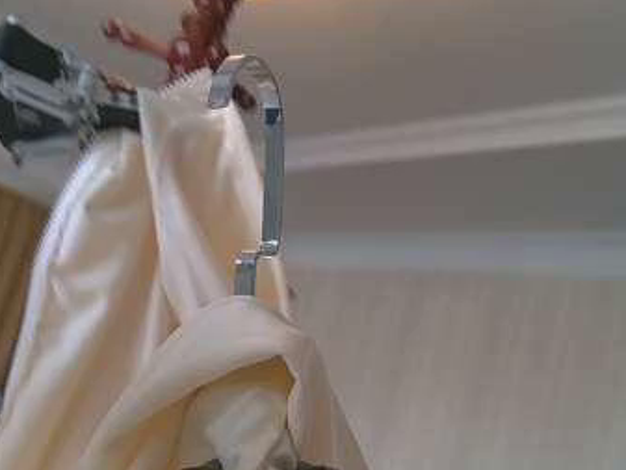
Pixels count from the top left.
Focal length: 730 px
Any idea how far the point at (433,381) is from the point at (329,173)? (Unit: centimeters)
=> 129.6 centimeters
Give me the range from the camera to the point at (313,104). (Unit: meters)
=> 3.616 meters
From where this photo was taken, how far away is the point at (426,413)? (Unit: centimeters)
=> 406.9 centimeters
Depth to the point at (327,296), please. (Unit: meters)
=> 4.849 meters
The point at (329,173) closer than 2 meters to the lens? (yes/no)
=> no
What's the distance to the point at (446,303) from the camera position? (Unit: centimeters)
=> 428.1 centimeters
